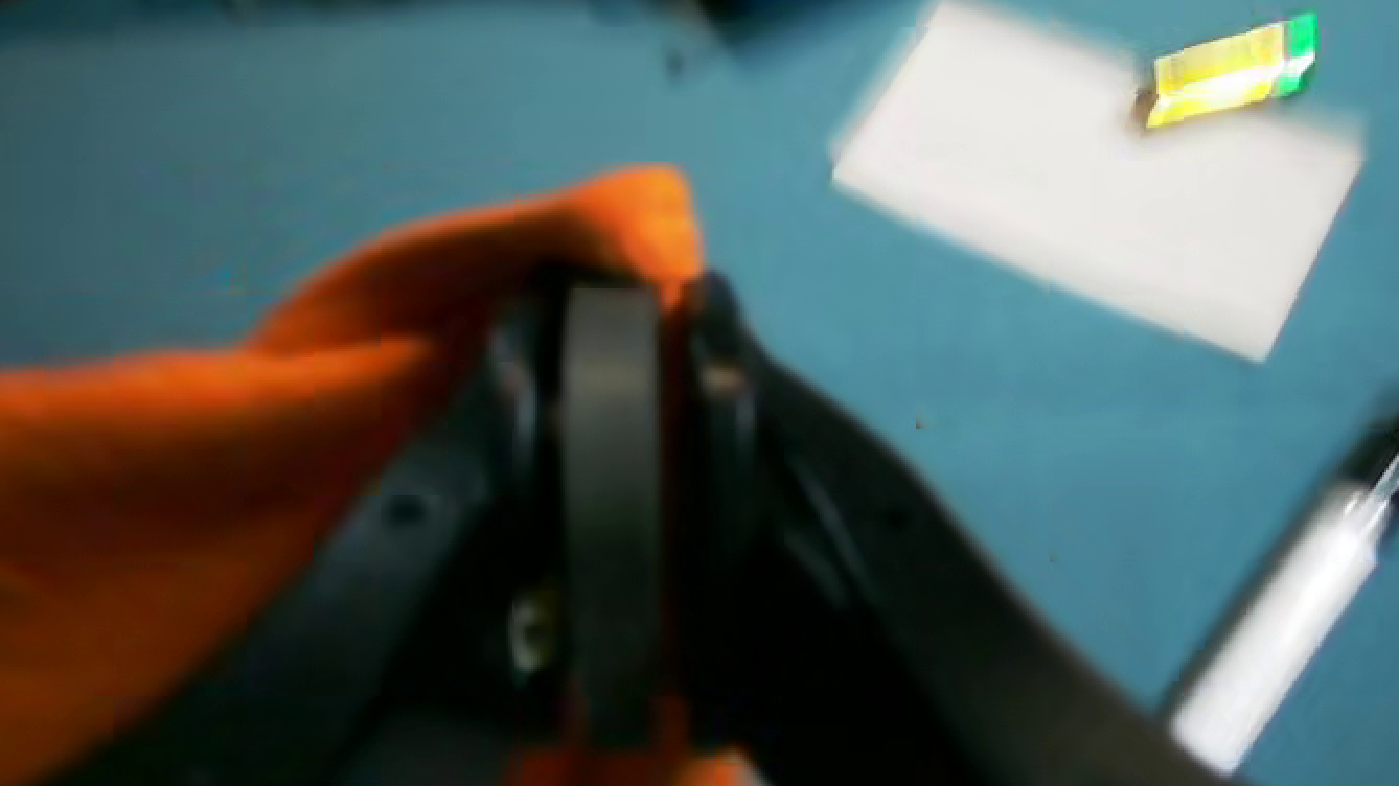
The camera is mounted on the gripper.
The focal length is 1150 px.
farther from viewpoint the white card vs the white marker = white card
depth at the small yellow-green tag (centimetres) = 34.9
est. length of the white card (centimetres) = 13.9
